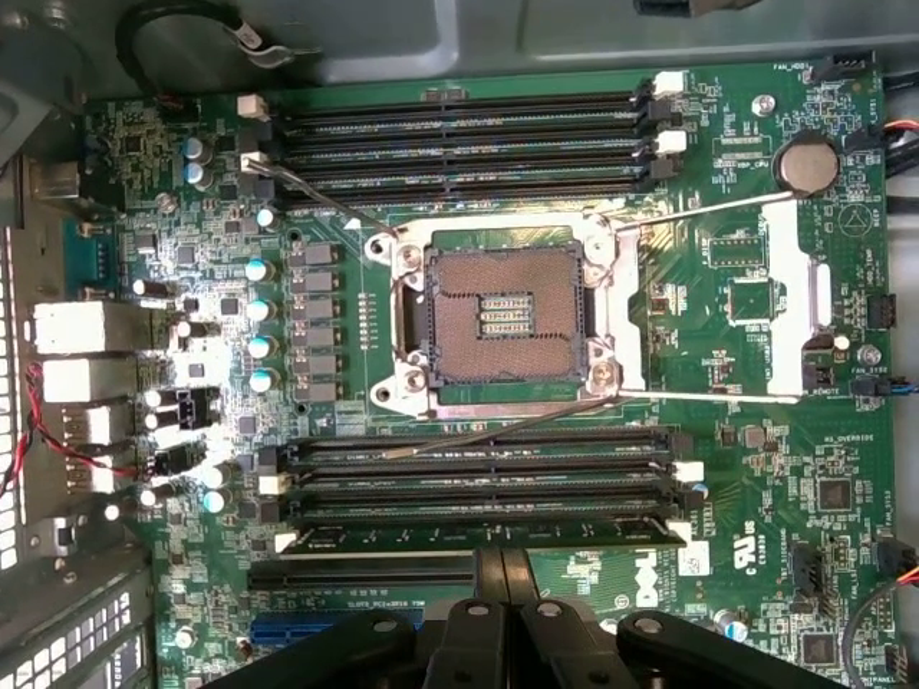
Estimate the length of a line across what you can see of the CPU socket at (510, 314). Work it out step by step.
Real span ≈ 8.6 cm
Edge pixels: (391, 320), (627, 310)
Span in pixels = √((627 - 391)² + (320 - 310)²) = 236 px
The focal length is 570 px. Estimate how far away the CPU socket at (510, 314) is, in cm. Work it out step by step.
Depth = focal length · real span / span in pixels = 570 · 8.6 / 236 = 20.8 cm
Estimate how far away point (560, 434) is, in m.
0.21
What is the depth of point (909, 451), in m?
0.21
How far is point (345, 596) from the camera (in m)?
0.22
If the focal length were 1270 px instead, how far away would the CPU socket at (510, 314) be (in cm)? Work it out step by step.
Depth = focal length · real span / span in pixels = 1270 · 8.6 / 236 = 46.3 cm
